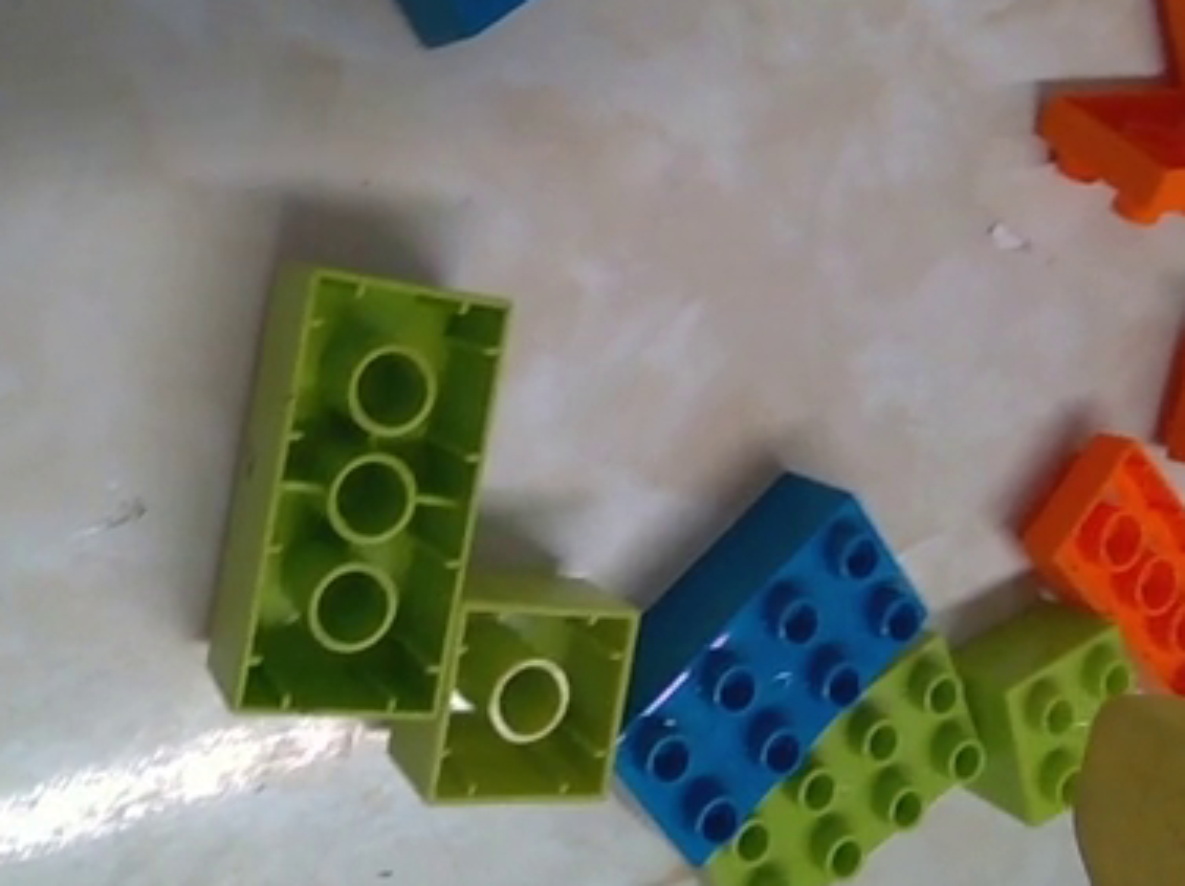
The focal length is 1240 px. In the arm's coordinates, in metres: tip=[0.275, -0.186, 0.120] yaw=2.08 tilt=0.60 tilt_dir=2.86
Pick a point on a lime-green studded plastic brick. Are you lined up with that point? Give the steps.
Lime-green studded plastic brick: at (363, 491)
Where the gripper would land if lowered vertically: (208, 493)
Offset right in the picture ≈ 0.021 m
Offset up in the picture ≈ 0.001 m
Picture right, in the arm's axes = (cos(yaw), sin(yaw)) = (cos(2.08), sin(2.08)) = (-0.487, 0.873)
Picture up, in the arm's axes = (-sin(yaw), cos(yaw)) = (-0.873, -0.487)
Move = offset right × picture right + offset up × picture up = 0.021 × (-0.487, 0.873) + 0.001 × (-0.873, -0.487) = (-0.011, 0.018) m
New position = tip + move = (0.275, -0.186) + (-0.011, 0.018) = (0.264, -0.168) m
Distance to move = √((-0.011)² + 0.018²) = 0.021 m
Lined up (within 0.02 m)? 0.021 ≥ 0.02, so no
